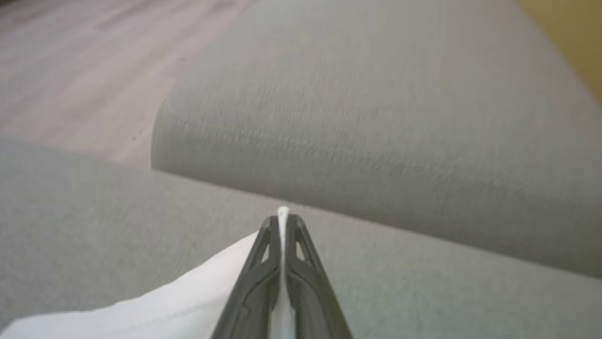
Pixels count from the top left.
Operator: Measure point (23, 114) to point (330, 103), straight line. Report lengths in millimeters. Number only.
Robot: 1191
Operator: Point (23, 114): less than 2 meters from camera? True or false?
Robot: True
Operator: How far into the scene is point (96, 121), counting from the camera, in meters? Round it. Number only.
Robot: 0.93
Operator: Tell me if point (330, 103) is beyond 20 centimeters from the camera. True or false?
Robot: True
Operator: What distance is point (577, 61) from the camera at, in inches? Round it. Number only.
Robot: 20
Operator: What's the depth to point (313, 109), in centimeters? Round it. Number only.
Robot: 34
